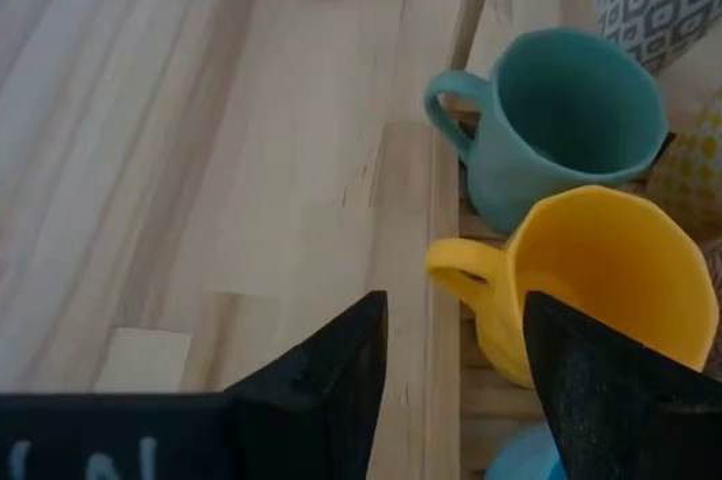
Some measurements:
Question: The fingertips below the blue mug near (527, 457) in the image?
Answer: no

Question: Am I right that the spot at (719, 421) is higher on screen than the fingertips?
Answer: no

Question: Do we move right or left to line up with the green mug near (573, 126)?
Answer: right

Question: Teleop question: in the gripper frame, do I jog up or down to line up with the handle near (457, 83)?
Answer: up

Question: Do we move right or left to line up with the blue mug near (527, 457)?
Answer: right

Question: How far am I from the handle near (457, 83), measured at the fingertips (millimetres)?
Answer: 153 millimeters

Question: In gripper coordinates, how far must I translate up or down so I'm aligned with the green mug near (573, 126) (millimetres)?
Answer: 29 millimeters up

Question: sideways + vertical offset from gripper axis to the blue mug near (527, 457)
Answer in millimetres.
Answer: 35 millimeters right, 100 millimeters down

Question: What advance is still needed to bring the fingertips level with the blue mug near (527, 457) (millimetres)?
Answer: 51 millimeters

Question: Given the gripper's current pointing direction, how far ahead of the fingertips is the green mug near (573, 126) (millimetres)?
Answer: 178 millimeters

